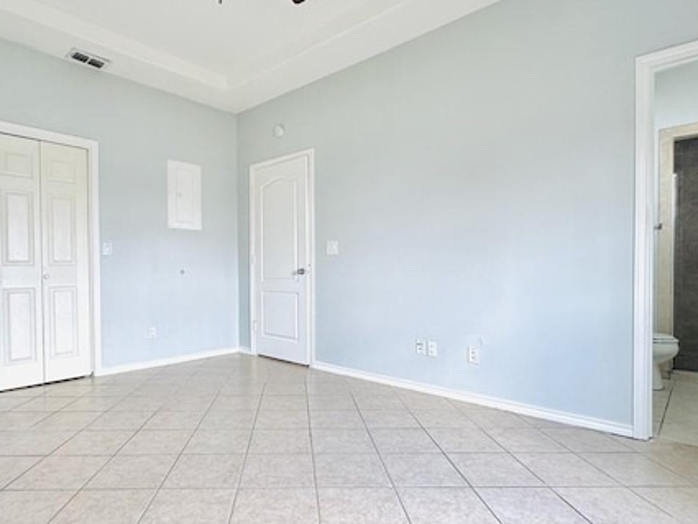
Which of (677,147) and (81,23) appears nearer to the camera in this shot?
(81,23)

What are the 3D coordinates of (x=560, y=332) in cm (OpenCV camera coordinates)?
(130, 45, 285)

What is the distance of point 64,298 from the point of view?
11.4 feet

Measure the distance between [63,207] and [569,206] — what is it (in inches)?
154

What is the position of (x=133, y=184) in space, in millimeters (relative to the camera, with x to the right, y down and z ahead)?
(-2132, -754, 3990)

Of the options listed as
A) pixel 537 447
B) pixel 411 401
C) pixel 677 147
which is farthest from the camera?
pixel 677 147

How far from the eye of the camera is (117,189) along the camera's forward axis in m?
3.86

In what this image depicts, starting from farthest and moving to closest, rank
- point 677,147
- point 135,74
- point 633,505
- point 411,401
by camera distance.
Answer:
point 677,147 > point 135,74 > point 411,401 > point 633,505

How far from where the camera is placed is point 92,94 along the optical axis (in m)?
3.69

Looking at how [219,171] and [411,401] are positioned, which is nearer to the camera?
[411,401]

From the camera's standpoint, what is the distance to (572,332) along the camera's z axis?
2.81 meters

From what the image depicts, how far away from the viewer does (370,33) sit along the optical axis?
3.44m

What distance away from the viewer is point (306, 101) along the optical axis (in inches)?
170

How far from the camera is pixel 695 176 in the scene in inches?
180

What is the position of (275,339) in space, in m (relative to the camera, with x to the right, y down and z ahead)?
(-0.83, 0.85, 4.55)

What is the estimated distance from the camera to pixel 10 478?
177 centimetres

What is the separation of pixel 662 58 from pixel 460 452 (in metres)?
2.39

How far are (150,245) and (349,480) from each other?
10.5ft

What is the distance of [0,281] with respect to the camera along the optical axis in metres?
3.09

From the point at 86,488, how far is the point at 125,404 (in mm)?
1252

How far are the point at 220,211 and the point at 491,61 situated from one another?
10.1ft

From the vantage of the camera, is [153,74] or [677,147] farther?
[677,147]

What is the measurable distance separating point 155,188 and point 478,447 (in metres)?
3.68
